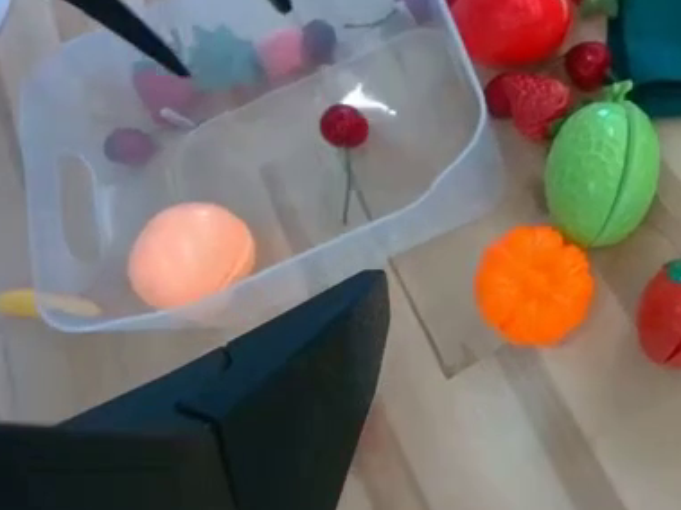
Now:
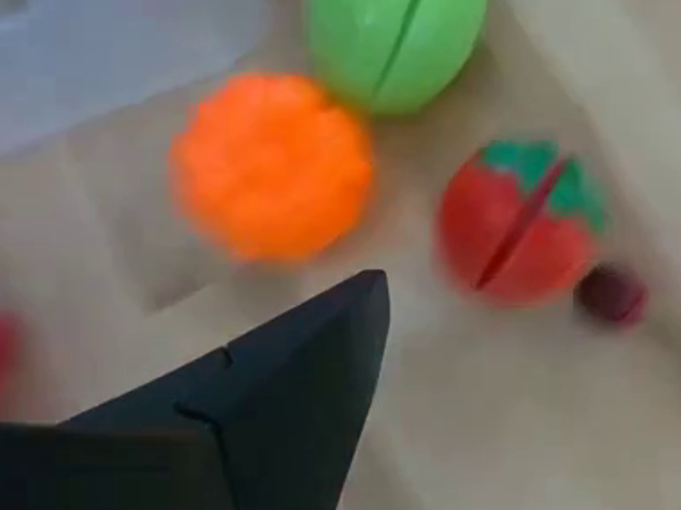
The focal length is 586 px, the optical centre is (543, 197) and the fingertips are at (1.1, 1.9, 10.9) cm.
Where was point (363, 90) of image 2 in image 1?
[592, 232]
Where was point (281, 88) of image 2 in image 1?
[542, 235]
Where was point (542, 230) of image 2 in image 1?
out of view
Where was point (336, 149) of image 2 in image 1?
[576, 272]
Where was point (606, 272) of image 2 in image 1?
out of view
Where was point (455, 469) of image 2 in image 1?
[654, 486]
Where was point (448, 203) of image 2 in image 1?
[644, 304]
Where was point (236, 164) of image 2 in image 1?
[519, 285]
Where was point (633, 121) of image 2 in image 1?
out of view
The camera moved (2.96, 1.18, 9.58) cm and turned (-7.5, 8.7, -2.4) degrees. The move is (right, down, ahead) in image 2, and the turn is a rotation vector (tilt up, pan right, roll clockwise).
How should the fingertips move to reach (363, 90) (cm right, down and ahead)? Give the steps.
Match in image 1: (592, 232)
Lens distortion: small
Without the rotation = (592, 232) rotated by (7.5, -8.7, 2.4) degrees = (503, 155)
Parallax in x = 503 - 363 = 140 px
Pixels from centre = 503 - 543 = -40 px
Depth = (focal length * move right - pixels from centre * move ahead) / parallax = (586 * 2.96 - (-40) * 9.58) / 140 = (1734.56 - (-383.2)) / 140 = 2117.76 / 140 = 15.1 cm
Right of the camera = (x - centre x) * depth / focal length = (363 - 543) * 15.1 / 586 = -4.6 cm
Down from the camera = (y - centre y) * depth / focal length = (90 - 197) * 15.1 / 586 = -2.8 cm
Offset = (right, down, depth) - fingertips = (-4.6, -2.8, 15.1) - (1.1, 1.9, 10.9) = (-5.7, -4.7, 4.2) cm
Between the fingers? no
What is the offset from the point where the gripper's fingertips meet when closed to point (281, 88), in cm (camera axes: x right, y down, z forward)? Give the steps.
Match in image 1: (542, 235)
Lens distortion: small
Without the rotation = (542, 235) rotated by (7.5, -8.7, 2.4) degrees = (452, 156)
Parallax in x = 452 - 281 = 171 px
Pixels from centre = 452 - 543 = -91 px
Depth = (focal length * move right - pixels from centre * move ahead) / parallax = (586 * 2.96 - (-91) * 9.58) / 171 = (1734.56 - (-871.78)) / 171 = 2606.34 / 171 = 15.2 cm
Right of the camera = (x - centre x) * depth / focal length = (281 - 543) * 15.2 / 586 = -6.8 cm
Down from the camera = (y - centre y) * depth / focal length = (88 - 197) * 15.2 / 586 = -2.8 cm
Offset = (right, down, depth) - fingertips = (-6.8, -2.8, 15.2) - (1.1, 1.9, 10.9) = (-7.9, -4.7, 4.3) cm
Between the fingers? no
